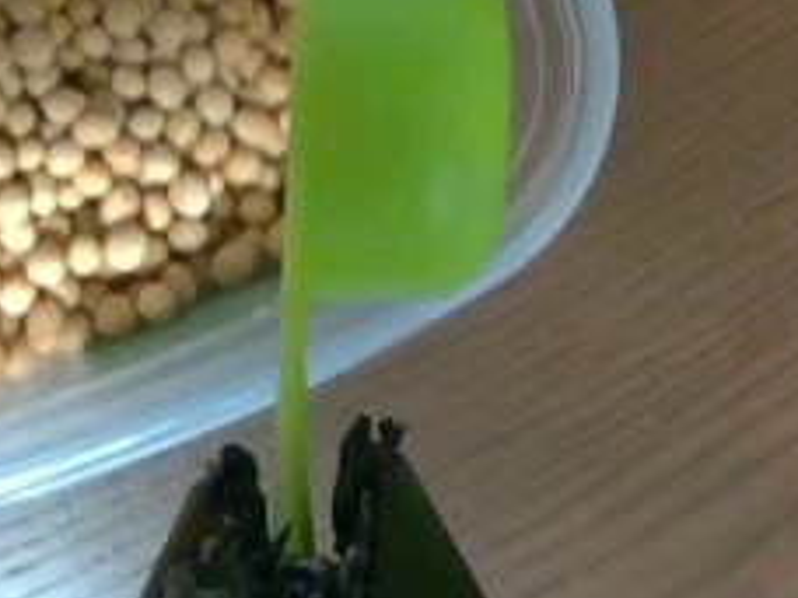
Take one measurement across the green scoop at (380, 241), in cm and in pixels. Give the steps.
Actual size: about 2.1 cm
Opposite edges: (287, 238), (494, 246)
Apparent size = sqrt((494 - 287)^2 + (246 - 238)^2) = 207 px
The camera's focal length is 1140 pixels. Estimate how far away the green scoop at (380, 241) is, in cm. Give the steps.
Depth = focal length * actual size / apparent size = 1140 * 2.1 / 207 = 11.6 cm
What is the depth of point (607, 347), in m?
0.261
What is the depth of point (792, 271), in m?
0.271
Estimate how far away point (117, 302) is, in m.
0.184
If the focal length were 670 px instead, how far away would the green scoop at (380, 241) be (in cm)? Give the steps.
Depth = focal length * actual size / apparent size = 670 * 2.1 / 207 = 6.8 cm
